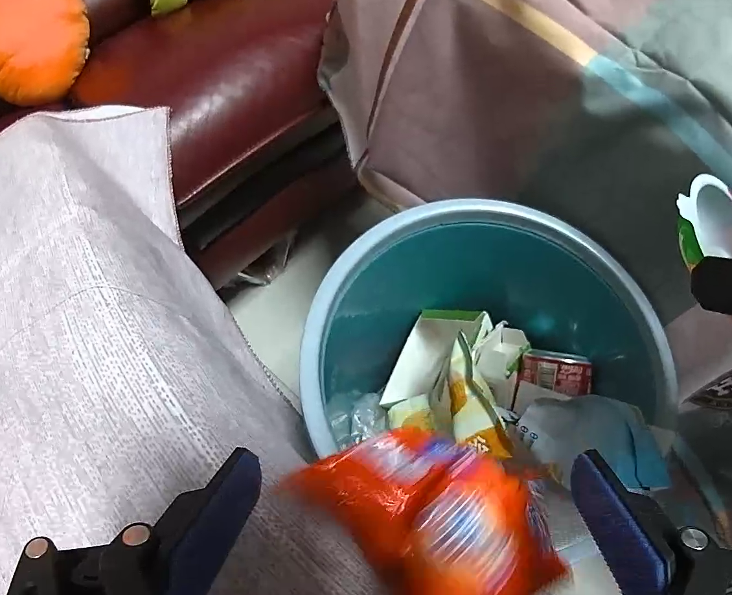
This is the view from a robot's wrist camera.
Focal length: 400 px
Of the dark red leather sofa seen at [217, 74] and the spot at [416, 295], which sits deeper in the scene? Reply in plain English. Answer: The dark red leather sofa seen at [217, 74], by depth.
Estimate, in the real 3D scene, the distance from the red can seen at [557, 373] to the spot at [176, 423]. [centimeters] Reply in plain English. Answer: 24.5 cm or so.
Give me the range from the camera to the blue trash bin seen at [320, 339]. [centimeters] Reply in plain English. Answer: It's 20.7 cm away.
